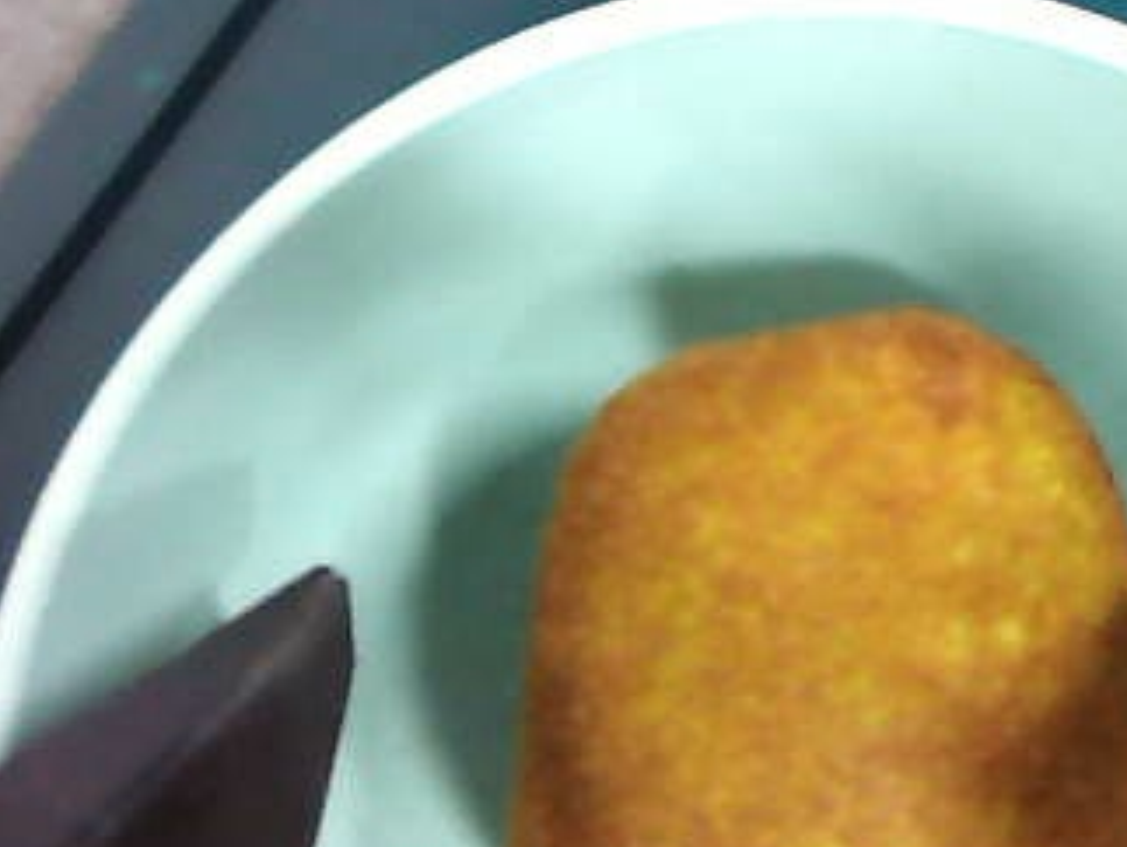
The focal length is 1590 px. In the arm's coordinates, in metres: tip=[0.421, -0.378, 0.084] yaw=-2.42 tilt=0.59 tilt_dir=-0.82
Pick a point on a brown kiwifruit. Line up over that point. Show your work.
Brown kiwifruit: pixel (834, 691)
Where the gripper would land: (816, 604)
Offset right in the image: about 0.002 m
Offset up in the image: about -0.007 m
Image right, in the arm's axes = (cos(yaw), sin(yaw)) = (cos(-2.42), sin(-2.42)) = (-0.751, -0.661)
Image up, in the arm's axes = (-sin(yaw), cos(yaw)) = (0.661, -0.751)
Move = offset right * image right + offset up * image up = 0.002 * (-0.751, -0.661) + (-0.007) * (0.661, -0.751) = (-0.006, 0.004) m
Target = tip + move = (0.421, -0.378) + (-0.006, 0.004) = (0.415, -0.374) m
Length of the move = sqrt((-0.006)^2 + 0.004^2) = 0.007 m
Lined up before moving (within 0.02 m)? 0.007 < 0.02, so yes
